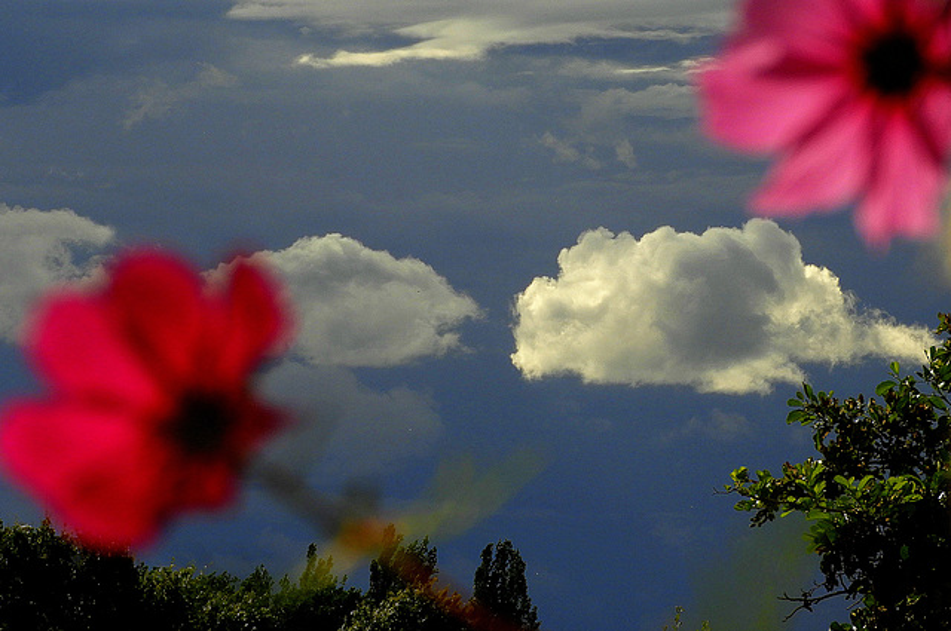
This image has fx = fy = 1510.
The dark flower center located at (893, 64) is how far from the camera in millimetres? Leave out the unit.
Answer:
338
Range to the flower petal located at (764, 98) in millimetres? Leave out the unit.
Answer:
315
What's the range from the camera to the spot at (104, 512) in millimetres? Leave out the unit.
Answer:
300
